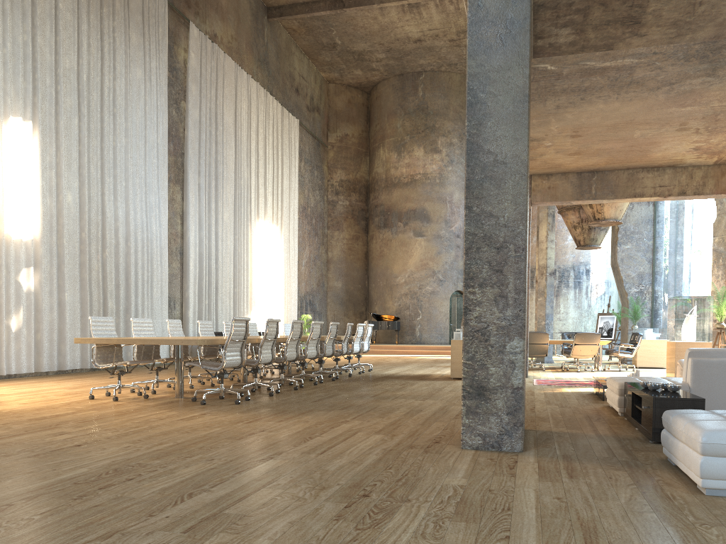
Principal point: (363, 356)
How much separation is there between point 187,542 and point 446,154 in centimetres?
2524

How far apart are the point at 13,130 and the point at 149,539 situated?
1043 centimetres

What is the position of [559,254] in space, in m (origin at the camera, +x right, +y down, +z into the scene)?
(7.72, -3.99, 24.44)

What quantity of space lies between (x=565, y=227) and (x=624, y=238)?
286 inches

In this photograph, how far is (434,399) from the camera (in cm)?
802

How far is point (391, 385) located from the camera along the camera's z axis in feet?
32.7

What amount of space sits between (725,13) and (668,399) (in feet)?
9.58

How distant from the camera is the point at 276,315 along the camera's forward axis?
70.6 feet

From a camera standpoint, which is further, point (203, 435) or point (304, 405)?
point (304, 405)

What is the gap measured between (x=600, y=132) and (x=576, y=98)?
5.14 ft

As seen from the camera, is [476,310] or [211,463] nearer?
[211,463]

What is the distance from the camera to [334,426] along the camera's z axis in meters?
5.63

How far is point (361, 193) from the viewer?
27848mm

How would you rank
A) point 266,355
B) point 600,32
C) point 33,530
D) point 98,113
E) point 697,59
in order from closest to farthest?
1. point 33,530
2. point 600,32
3. point 697,59
4. point 266,355
5. point 98,113

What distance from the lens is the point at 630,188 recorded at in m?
11.3

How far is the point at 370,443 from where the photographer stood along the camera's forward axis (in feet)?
15.8

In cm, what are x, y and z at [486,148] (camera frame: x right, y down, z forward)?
(89, -150, 449)

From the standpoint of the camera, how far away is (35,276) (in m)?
11.1

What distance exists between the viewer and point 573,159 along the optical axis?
1068 centimetres

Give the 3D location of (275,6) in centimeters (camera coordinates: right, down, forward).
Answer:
(-289, -1155, 2053)

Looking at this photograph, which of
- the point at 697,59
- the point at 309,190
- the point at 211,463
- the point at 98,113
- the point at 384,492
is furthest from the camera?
the point at 309,190

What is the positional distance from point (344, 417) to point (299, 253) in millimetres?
18377

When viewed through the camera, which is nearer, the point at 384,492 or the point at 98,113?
the point at 384,492
